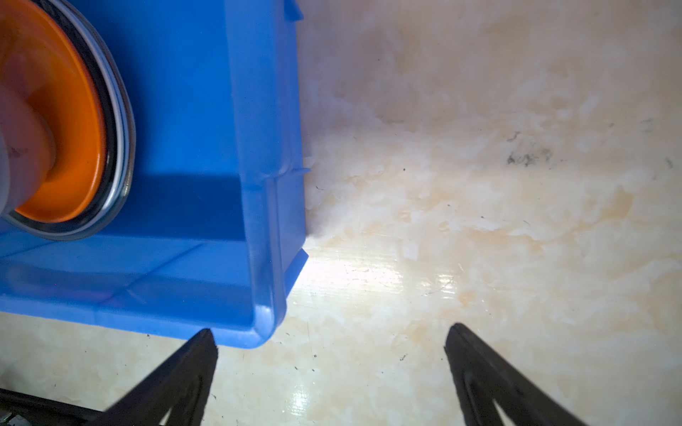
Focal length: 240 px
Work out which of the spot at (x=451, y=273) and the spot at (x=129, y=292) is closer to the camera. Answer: the spot at (x=129, y=292)
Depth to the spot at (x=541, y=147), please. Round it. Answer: 0.16 meters
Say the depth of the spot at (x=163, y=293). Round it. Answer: 0.14 meters
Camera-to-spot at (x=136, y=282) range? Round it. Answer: 0.15 meters
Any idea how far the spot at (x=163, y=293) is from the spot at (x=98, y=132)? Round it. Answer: 0.11 meters
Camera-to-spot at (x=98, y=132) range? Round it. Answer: 0.16 meters
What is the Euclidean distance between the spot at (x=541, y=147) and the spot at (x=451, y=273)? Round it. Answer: 0.10 meters
